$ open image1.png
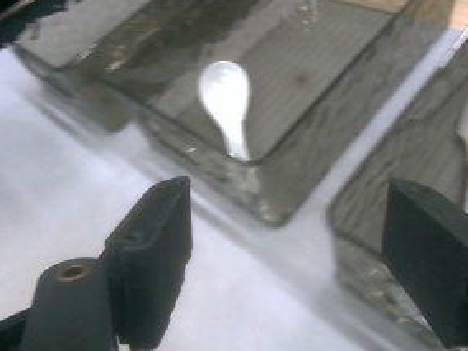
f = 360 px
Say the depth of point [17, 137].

14.7 in.

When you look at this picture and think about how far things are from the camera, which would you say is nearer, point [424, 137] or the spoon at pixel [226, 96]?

Point [424, 137].

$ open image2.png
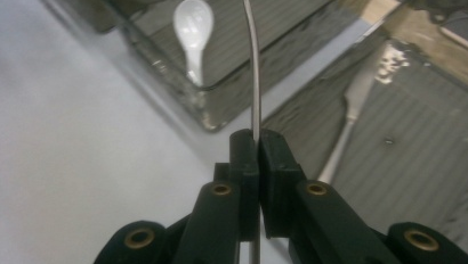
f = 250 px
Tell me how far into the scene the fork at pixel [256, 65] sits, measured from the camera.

4.8 in.

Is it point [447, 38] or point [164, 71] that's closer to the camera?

Point [164, 71].

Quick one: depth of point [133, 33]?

8.2 in.

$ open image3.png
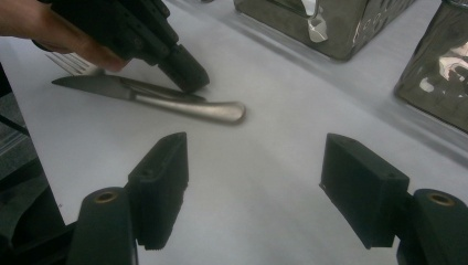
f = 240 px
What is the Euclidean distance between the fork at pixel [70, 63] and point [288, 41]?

9.9 in.

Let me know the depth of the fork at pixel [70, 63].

11.1 in.

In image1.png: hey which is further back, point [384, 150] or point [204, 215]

Point [204, 215].

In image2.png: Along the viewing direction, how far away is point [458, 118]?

10.0 in.

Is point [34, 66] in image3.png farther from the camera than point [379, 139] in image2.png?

Yes.

